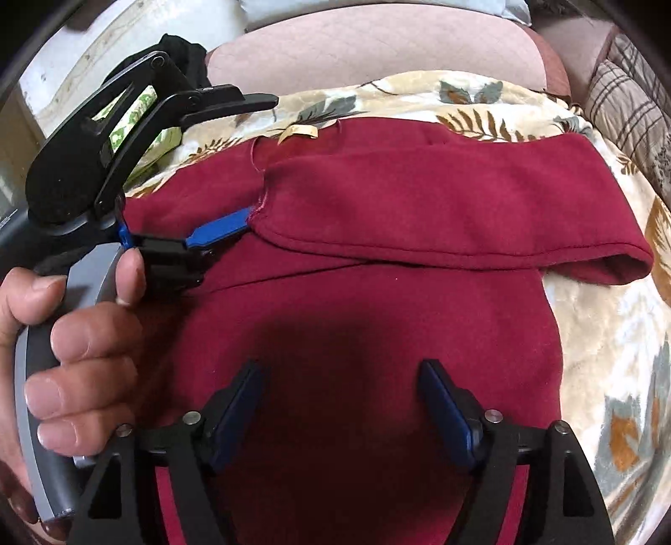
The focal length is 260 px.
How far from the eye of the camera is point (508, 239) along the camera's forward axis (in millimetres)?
119

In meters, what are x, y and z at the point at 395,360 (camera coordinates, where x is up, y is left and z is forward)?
(-0.028, -0.026, 0.110)

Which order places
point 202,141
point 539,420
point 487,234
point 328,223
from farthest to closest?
point 202,141, point 328,223, point 487,234, point 539,420

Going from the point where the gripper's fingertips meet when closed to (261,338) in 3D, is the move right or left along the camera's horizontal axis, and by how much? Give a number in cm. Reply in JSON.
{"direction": "left", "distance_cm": 4.0}

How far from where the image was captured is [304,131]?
241mm

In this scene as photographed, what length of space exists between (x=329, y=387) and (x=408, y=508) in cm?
6.6

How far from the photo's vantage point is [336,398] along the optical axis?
0.351 ft

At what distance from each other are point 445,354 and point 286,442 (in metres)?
0.081

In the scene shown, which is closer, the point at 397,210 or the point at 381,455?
the point at 381,455

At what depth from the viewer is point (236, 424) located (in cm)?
7.9

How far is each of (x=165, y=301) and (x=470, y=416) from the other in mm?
182

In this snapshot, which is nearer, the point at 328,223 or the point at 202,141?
the point at 328,223

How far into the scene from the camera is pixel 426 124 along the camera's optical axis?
21.2 cm

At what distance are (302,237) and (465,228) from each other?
94 millimetres

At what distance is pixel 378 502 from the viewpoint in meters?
0.080

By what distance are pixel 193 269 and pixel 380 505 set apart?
169mm

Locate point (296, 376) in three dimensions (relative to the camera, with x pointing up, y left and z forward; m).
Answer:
(-0.037, 0.019, 0.115)

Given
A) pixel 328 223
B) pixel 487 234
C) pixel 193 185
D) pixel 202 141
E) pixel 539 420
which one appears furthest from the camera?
pixel 202 141

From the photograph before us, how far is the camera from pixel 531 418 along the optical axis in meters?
0.080

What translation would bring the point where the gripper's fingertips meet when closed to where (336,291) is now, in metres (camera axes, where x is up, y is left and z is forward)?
(0.039, 0.001, 0.005)

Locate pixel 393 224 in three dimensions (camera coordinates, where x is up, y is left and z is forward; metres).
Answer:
(0.040, -0.031, 0.138)

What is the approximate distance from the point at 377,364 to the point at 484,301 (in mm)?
61

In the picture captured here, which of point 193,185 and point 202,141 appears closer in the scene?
point 193,185

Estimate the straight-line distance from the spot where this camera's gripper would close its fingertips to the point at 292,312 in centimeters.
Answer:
3.7

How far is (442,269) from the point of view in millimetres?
128

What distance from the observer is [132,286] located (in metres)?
0.095

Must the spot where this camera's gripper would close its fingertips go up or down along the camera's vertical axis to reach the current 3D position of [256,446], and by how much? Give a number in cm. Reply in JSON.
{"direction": "down", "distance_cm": 3.3}
